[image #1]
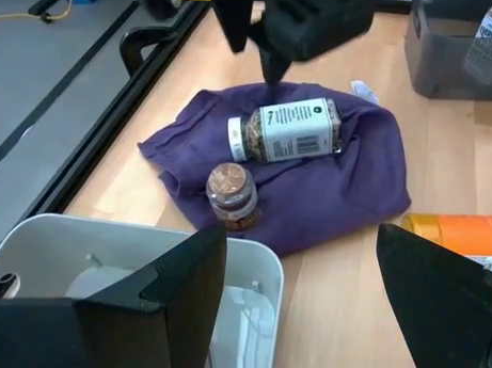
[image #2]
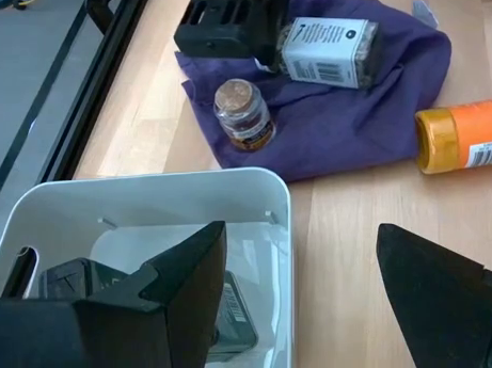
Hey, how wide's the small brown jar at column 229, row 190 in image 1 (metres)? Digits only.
0.040
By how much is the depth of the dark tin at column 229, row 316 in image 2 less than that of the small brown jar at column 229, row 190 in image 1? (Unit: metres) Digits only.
0.051
